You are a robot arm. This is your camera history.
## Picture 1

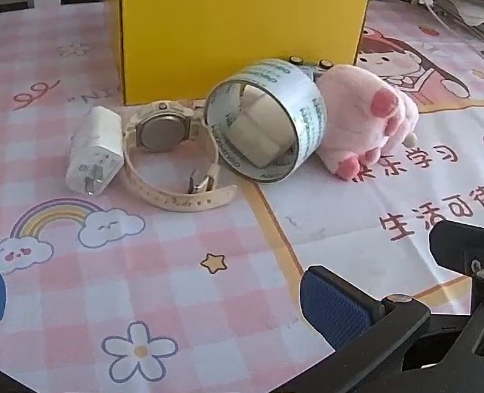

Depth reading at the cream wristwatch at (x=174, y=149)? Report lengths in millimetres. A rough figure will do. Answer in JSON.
{"result_mm": 361}
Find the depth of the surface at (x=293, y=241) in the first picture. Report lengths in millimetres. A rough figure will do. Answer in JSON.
{"result_mm": 307}
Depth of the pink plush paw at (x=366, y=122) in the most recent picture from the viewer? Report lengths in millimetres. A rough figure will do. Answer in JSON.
{"result_mm": 331}
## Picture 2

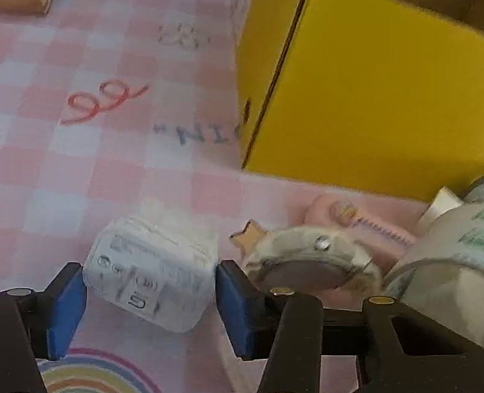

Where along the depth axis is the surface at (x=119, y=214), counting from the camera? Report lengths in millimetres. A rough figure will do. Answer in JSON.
{"result_mm": 214}
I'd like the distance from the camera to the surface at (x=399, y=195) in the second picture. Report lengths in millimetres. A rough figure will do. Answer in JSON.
{"result_mm": 274}
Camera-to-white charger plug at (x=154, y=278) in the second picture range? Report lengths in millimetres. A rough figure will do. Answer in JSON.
{"result_mm": 141}
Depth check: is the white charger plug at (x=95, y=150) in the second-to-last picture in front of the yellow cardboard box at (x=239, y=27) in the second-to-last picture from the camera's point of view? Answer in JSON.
{"result": true}
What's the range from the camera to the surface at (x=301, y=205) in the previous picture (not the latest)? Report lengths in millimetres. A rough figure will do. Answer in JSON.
{"result_mm": 334}
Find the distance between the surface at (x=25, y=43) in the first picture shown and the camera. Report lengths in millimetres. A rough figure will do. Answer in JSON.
{"result_mm": 478}
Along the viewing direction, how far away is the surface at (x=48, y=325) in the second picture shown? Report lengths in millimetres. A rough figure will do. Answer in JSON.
{"result_mm": 96}
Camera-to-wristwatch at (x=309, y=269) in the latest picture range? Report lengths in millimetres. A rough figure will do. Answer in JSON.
{"result_mm": 184}
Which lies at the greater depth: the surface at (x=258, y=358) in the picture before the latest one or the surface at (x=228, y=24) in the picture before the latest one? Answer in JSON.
{"result": "surface at (x=228, y=24) in the picture before the latest one"}
